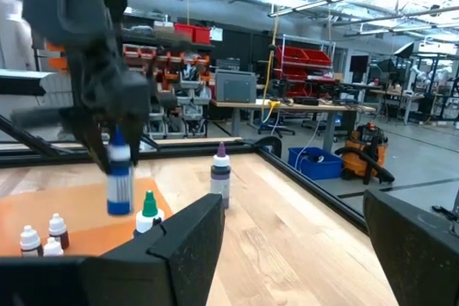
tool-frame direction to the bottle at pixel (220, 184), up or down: down
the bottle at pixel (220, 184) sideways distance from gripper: left by 10 cm
